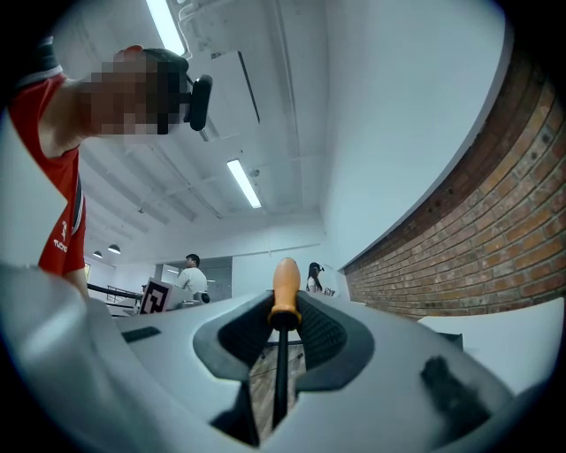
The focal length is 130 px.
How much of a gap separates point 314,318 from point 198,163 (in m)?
2.951

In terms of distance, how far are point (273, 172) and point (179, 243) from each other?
146.29 inches

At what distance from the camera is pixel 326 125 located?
167.5cm

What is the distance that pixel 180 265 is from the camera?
363.2cm

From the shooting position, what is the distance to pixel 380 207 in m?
0.976

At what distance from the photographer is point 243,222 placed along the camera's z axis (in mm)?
3647

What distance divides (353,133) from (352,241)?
1304 mm

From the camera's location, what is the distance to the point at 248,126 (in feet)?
4.734

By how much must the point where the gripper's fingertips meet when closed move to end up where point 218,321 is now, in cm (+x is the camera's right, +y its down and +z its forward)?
(-2.7, -0.4, -5.0)

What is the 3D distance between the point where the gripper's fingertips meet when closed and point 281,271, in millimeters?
19

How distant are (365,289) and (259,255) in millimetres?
2372

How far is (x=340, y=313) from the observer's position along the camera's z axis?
0.218ft

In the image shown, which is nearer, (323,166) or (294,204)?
(323,166)

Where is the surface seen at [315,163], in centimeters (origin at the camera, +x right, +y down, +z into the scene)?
(57.8, -116.8, 232.0)

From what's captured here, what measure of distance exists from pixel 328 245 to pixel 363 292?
58.29 inches

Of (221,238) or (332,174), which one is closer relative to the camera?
(332,174)

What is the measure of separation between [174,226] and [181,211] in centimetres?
110.2

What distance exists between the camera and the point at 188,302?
0.161 m

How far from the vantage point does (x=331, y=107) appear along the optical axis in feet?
4.378

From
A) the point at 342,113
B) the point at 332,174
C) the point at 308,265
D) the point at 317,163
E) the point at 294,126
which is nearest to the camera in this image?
the point at 342,113

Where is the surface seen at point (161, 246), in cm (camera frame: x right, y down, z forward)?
(-425.6, 70.6, 365.6)

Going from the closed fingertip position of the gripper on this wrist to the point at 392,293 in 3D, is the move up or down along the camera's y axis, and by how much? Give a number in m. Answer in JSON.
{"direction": "down", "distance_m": 0.627}

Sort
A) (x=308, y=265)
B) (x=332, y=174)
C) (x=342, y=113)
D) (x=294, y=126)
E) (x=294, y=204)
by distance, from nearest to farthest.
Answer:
(x=342, y=113), (x=294, y=126), (x=332, y=174), (x=308, y=265), (x=294, y=204)

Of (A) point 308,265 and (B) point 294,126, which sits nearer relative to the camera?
(B) point 294,126

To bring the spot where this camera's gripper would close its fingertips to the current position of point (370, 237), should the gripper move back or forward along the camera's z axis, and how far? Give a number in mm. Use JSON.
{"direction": "forward", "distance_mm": 1121}

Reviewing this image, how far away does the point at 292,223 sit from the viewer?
136.57 inches

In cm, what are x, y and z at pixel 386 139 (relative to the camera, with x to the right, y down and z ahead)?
(71.5, -60.4, 69.8)
